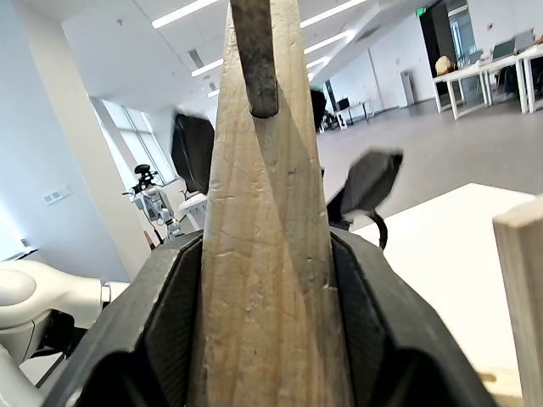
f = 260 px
Depth reading at pixel column 248, row 198, in centimetres? 8.4
distance from camera to pixel column 277, row 160, in centimetres? 8.8
What's the spatial distance between pixel column 248, row 198 and pixel column 277, row 160, in centimetres? 1.7
How far away does pixel column 12, row 326 sit from the point where this was shot, in centimetres? 23.6
Find the depth of pixel column 178, row 255. In centimetres, please. 7.0
Tell which is farther away: pixel column 307, row 366 or pixel column 282, row 57. pixel column 282, row 57
